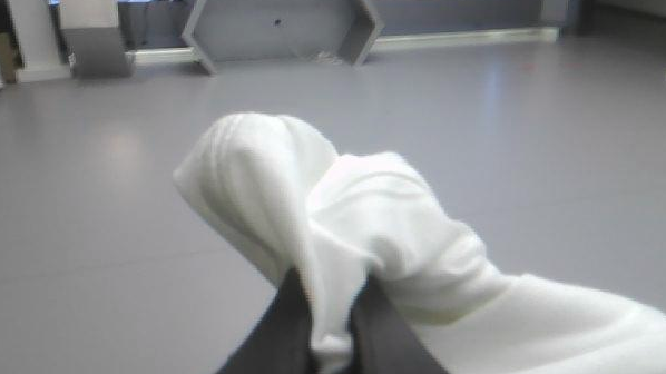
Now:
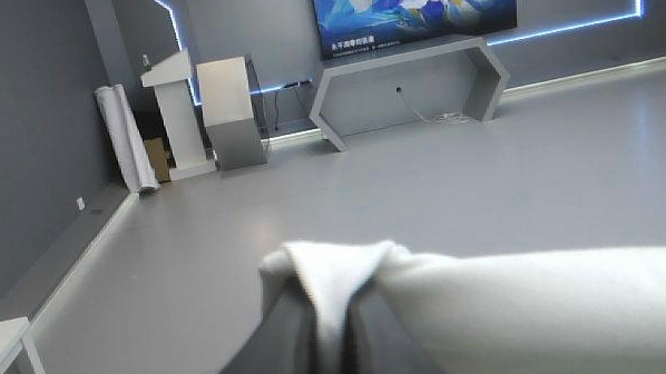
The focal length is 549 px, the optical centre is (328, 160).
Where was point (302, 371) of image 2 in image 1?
on the gripper
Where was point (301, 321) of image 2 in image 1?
on the gripper
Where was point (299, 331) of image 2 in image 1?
on the gripper
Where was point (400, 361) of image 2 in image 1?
on the gripper
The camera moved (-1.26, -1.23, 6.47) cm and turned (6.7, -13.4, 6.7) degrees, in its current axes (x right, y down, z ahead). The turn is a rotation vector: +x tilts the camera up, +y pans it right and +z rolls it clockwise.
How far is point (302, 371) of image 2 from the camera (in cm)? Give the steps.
Match in image 1: it moves with the camera, so can't triangulate
Estimated depth ≈ 8.3 cm
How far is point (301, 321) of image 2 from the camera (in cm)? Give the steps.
Match in image 1: it moves with the camera, so can't triangulate
Estimated depth ≈ 9.2 cm
